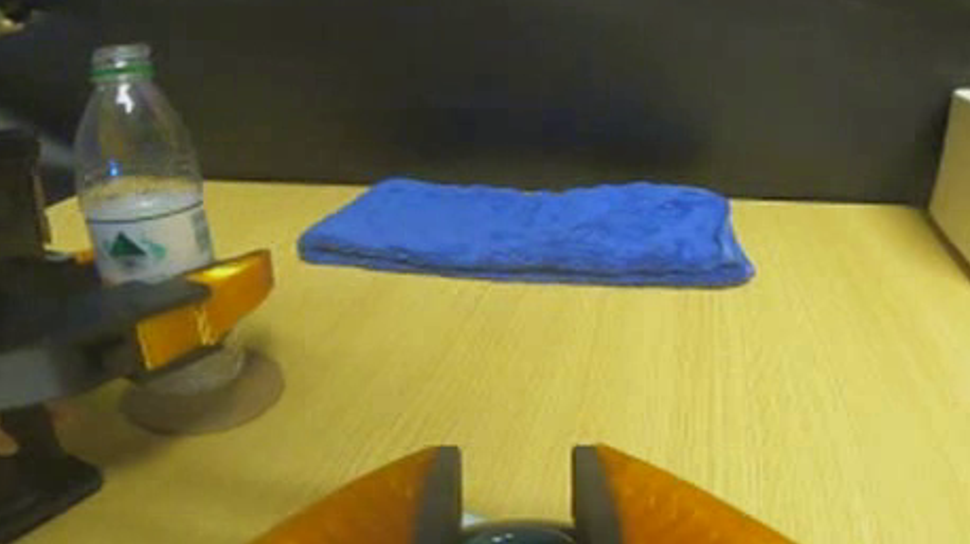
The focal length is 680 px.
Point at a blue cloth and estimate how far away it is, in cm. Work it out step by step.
Position in the image: (644, 231)
Opposite edges: (321, 223), (734, 237)
Apparent size = √((734 − 321)² + (237 − 223)²) = 413 px
Actual size ≈ 34.9 cm
Distance = focal length × actual size ÷ apparent size = 680 × 34.9 ÷ 413 = 57.5 cm
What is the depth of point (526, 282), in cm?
50.1
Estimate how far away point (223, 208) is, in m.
0.658
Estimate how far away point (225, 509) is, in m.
0.274
